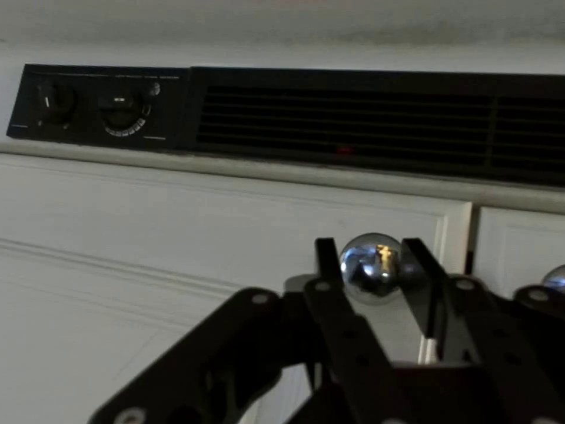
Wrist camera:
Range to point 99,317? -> The camera is 23.9 centimetres from point 99,317.
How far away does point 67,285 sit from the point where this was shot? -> 25.2 centimetres or so.
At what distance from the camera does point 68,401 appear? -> That's 22.8 centimetres.
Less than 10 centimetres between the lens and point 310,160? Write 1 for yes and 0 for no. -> 0
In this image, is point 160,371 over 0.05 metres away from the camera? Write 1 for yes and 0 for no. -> 1
